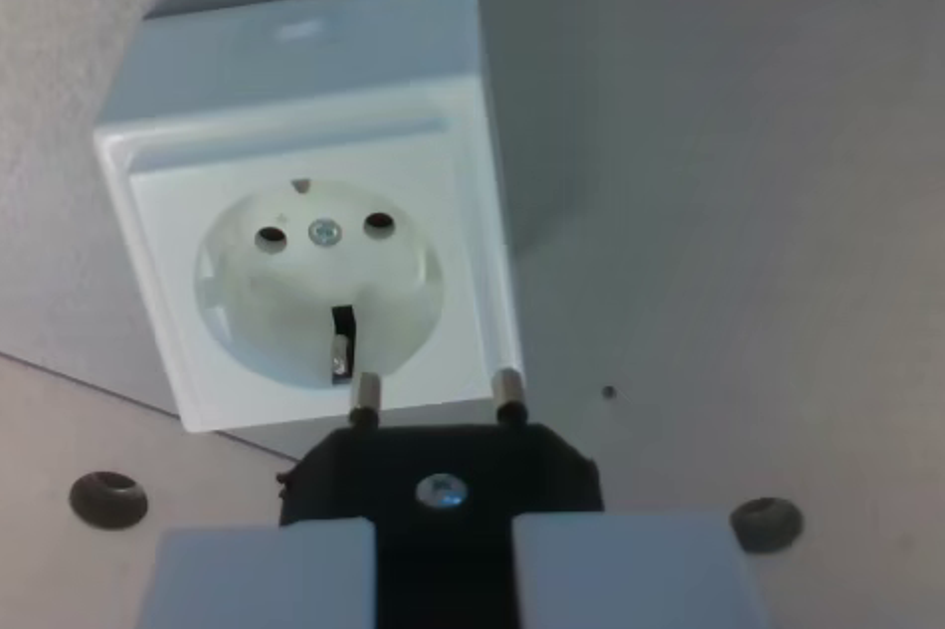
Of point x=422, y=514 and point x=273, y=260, point x=273, y=260 is lower.
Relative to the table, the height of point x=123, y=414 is 0 centimetres.
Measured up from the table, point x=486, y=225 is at 5 centimetres.
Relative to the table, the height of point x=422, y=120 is 4 centimetres.
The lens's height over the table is 21 centimetres.
